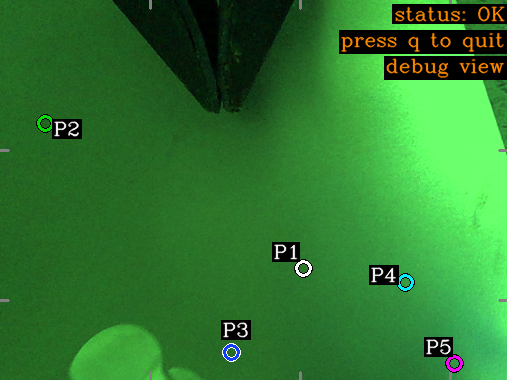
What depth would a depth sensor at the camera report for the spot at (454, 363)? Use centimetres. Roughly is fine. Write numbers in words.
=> ten centimetres
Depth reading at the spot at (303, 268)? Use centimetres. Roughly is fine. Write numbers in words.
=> ten centimetres
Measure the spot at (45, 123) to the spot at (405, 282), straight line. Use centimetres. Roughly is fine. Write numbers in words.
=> ten centimetres
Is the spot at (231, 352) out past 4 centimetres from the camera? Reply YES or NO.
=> YES
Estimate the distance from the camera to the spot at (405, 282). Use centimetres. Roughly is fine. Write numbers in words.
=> ten centimetres
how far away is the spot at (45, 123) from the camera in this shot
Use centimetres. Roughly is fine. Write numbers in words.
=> eleven centimetres
